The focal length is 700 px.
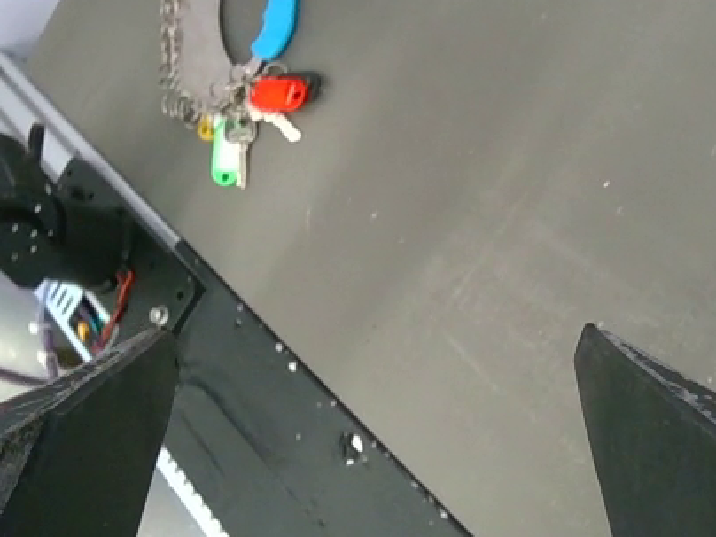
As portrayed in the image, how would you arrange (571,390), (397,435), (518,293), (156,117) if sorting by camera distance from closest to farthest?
(571,390) < (518,293) < (397,435) < (156,117)

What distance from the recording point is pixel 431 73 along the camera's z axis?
1.397ft

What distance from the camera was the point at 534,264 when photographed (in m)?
0.372

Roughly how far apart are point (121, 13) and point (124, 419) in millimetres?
570

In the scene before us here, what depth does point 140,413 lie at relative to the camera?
13.0cm

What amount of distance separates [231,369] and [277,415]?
50 millimetres

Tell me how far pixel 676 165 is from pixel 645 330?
0.277ft

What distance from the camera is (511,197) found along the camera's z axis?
385 millimetres

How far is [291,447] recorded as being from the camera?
43.5 cm

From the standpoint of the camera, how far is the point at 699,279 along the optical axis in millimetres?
326

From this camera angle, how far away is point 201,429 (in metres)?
0.474

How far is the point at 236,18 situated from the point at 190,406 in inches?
11.37

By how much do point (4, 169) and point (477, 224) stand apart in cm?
29.6

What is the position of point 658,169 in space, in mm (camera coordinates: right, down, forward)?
(153, -50, 344)

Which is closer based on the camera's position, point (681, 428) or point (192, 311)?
point (681, 428)

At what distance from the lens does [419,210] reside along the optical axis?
41.6cm

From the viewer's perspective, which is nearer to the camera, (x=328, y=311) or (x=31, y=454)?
(x=31, y=454)

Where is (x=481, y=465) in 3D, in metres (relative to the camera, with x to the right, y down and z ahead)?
(0.066, 0.105, 0.372)

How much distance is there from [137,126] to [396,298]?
0.945ft

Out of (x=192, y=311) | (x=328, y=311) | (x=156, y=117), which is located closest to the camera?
(x=328, y=311)

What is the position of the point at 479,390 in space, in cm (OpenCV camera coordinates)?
(6.6, 6.7, 37.8)

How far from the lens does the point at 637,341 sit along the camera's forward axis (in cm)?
33.8

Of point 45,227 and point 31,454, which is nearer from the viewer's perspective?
point 31,454
